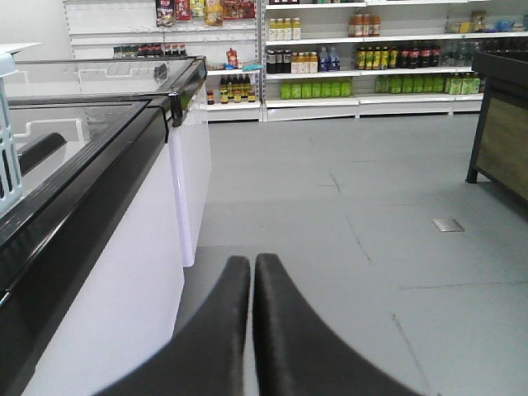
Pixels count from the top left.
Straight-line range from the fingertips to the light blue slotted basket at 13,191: 39.0 centimeters.
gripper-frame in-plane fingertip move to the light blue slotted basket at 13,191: Left 24.2 centimeters, down 9.5 centimeters.
